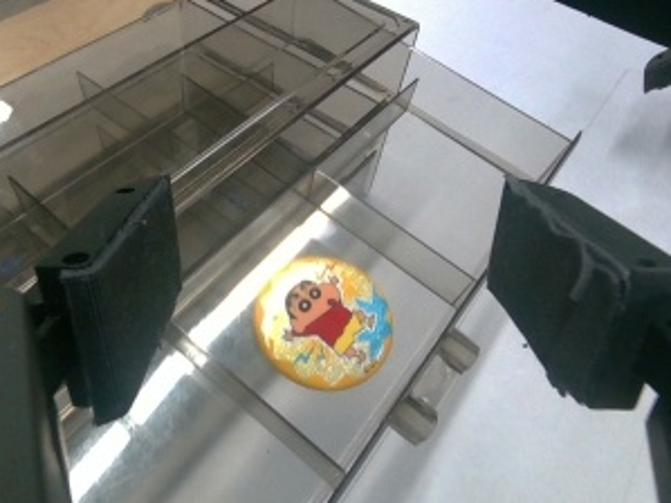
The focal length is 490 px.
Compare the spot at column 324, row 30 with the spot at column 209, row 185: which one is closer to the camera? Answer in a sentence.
Comparing the spot at column 324, row 30 and the spot at column 209, row 185, the smaller distance from the camera belongs to the spot at column 209, row 185.
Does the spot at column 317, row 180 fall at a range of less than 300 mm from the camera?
yes
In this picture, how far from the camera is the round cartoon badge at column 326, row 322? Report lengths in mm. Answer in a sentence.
The round cartoon badge at column 326, row 322 lies at roughly 149 mm from the camera.
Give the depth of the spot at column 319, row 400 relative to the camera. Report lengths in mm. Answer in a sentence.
The spot at column 319, row 400 is at a depth of 211 mm.
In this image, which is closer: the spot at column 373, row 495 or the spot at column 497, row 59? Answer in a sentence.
The spot at column 373, row 495 and the spot at column 497, row 59 differ in depth, and the closer of them is the spot at column 373, row 495.
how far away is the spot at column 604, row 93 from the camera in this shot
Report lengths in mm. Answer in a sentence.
The spot at column 604, row 93 sits 383 mm from the camera.
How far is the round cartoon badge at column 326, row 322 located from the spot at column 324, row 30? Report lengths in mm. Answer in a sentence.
The Euclidean distance from the round cartoon badge at column 326, row 322 to the spot at column 324, row 30 measures 138 mm.
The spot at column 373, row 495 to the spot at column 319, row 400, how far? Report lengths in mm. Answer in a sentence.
Taking depth into account, the spot at column 373, row 495 and the spot at column 319, row 400 are 43 mm apart.
